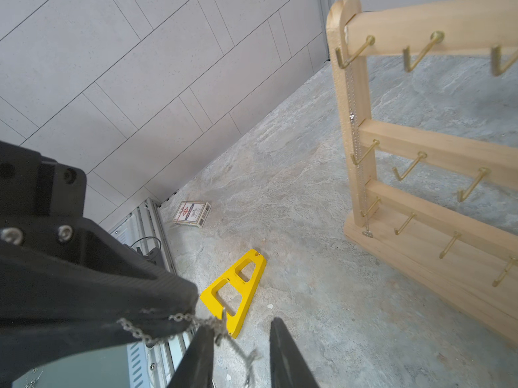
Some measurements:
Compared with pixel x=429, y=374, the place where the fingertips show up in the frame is higher.
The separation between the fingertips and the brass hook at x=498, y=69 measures 17 centimeters.
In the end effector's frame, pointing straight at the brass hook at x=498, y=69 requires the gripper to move up.
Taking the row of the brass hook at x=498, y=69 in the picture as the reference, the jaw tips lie below it.
